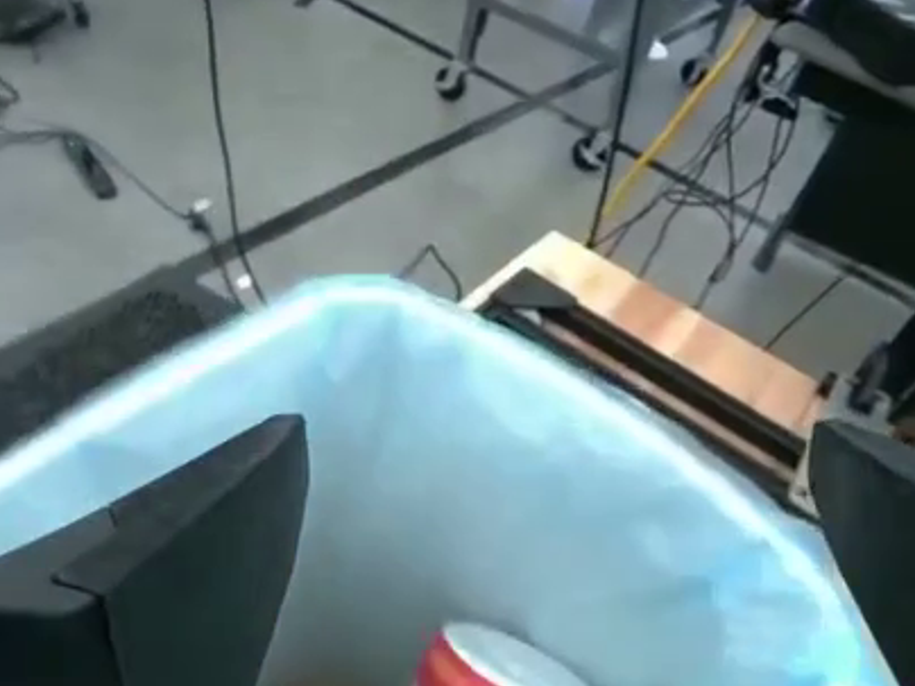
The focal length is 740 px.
remaining end effector advance to the red-and-white bottle? [cm]
8.9 centimeters ahead.
By how much, and which way, is the red-and-white bottle off to the side of the gripper? [cm]
1.1 centimeters to the left to line up with the red-and-white bottle.
From the hand camera, give the red-and-white bottle's vertical offset from the gripper centerline. [cm]
Nudge it 13.4 centimeters down.
